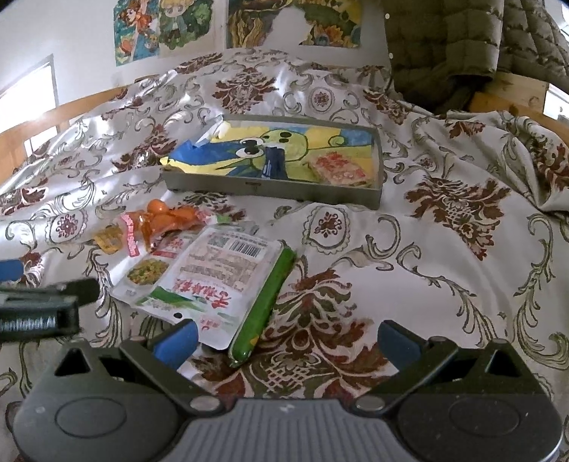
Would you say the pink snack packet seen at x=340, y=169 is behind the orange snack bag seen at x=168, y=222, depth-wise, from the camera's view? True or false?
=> True.
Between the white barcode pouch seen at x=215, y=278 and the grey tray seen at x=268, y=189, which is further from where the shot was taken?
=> The grey tray.
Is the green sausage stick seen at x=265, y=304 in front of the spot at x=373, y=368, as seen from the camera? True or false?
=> False.
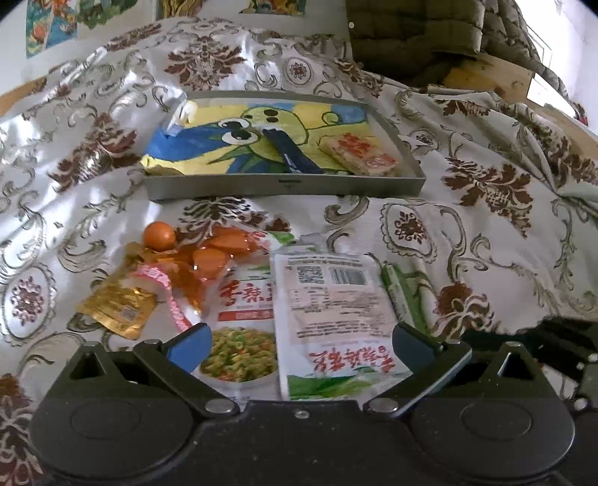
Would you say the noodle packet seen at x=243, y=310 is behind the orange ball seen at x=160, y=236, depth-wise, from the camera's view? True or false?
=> False.
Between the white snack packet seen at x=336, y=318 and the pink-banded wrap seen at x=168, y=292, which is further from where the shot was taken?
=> The white snack packet.
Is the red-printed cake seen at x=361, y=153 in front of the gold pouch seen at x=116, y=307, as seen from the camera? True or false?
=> False.
